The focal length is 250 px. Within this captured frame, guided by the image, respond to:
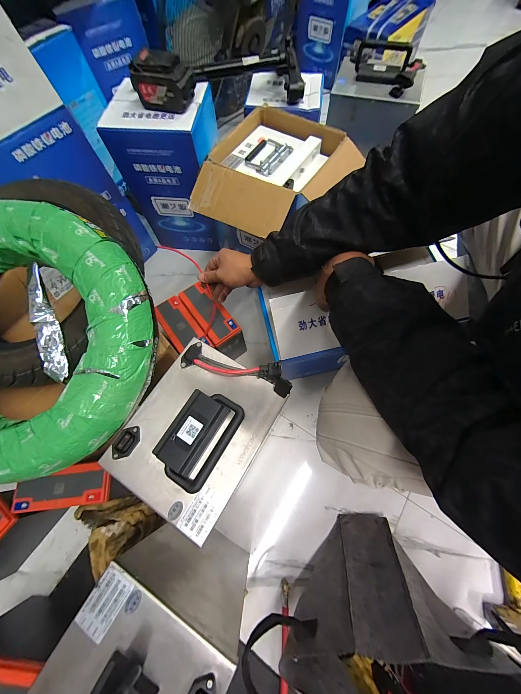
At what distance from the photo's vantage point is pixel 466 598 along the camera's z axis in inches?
20.58

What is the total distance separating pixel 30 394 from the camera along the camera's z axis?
0.434 metres

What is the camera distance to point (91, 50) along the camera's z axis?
0.707 m

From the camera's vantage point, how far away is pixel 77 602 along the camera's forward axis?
1.703 feet

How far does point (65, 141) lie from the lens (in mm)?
532

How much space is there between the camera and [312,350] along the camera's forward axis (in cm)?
52.5

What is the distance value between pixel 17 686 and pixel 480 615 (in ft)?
2.743

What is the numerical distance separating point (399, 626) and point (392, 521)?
21.9 centimetres

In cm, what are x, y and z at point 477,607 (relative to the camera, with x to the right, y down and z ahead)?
(45.4, 54.6, 51.6)

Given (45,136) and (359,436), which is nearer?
(359,436)

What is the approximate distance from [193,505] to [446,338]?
1.185 ft

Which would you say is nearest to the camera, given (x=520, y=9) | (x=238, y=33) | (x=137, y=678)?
(x=137, y=678)

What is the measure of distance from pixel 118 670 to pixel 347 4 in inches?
75.48

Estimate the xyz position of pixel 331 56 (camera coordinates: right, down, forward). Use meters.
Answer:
(0.316, -1.289, 1.094)

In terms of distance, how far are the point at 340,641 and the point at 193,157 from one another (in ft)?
3.229

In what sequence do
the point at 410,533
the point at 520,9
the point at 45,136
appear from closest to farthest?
the point at 45,136 < the point at 410,533 < the point at 520,9

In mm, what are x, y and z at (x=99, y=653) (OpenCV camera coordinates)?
(-179, 341, 274)

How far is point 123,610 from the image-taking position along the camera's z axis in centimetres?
29.1

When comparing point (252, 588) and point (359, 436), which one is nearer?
point (359, 436)

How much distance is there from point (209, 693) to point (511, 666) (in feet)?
1.383

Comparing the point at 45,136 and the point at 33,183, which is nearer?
the point at 33,183

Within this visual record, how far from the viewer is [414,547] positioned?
0.560m

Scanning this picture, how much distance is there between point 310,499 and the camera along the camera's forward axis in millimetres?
607
